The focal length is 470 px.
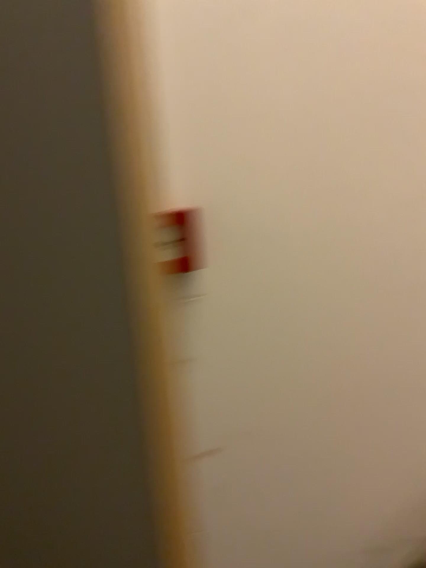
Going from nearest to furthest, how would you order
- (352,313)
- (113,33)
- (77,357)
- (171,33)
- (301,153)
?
1. (113,33)
2. (77,357)
3. (171,33)
4. (301,153)
5. (352,313)

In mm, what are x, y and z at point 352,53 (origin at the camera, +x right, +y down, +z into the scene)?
(204, -325, 682)

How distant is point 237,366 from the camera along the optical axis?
0.74 m

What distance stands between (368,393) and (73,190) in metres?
0.68

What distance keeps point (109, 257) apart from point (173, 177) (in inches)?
18.9

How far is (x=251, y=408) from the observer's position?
0.75m

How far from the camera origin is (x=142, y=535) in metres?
0.25

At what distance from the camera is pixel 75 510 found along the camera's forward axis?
249 mm

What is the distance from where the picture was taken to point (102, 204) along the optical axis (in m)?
0.21

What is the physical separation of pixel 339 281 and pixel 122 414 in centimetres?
56

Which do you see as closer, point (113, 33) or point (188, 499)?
point (113, 33)

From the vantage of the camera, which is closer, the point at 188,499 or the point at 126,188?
the point at 126,188

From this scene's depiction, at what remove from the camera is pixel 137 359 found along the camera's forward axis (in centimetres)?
22

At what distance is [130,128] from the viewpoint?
0.21 m

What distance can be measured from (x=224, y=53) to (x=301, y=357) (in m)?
0.47

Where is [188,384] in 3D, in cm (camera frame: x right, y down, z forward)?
(-4, 16, 73)

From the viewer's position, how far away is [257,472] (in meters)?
0.77

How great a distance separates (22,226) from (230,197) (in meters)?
0.49

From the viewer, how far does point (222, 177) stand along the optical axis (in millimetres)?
685

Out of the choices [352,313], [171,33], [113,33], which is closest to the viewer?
[113,33]

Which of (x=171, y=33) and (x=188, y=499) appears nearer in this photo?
(x=171, y=33)

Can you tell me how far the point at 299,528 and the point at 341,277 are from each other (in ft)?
1.42

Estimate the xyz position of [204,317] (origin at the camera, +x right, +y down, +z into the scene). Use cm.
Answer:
(-1, 6, 72)
